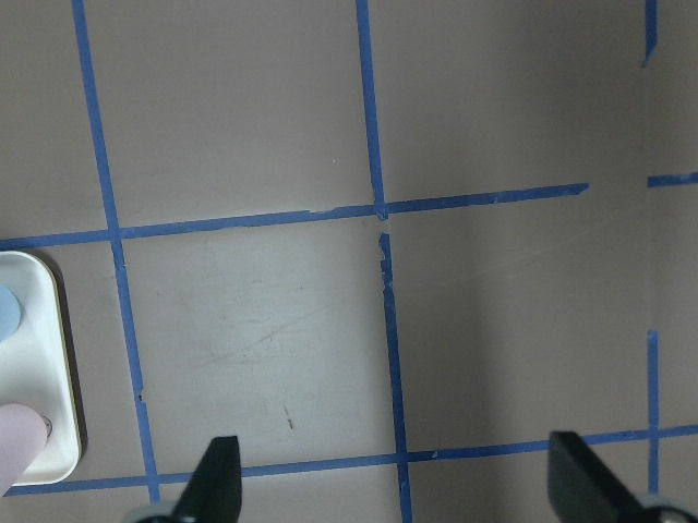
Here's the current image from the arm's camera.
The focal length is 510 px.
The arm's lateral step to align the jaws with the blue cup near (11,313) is 31.7 centimeters to the left.
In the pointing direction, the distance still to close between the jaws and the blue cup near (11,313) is 28.5 centimeters.
